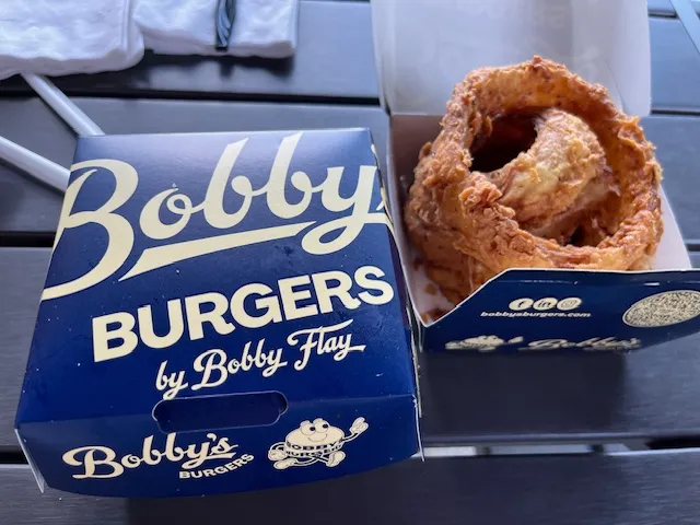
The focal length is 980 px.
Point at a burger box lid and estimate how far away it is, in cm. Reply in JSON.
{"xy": [219, 319], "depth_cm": 28.8}
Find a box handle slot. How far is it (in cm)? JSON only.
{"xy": [220, 411], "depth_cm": 28.1}
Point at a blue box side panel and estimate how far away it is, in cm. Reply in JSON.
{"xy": [226, 458], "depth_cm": 29.2}
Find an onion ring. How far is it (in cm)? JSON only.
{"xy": [479, 195], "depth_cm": 32.4}
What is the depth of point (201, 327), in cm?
28.6
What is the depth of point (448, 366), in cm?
35.3
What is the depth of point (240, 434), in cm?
28.3
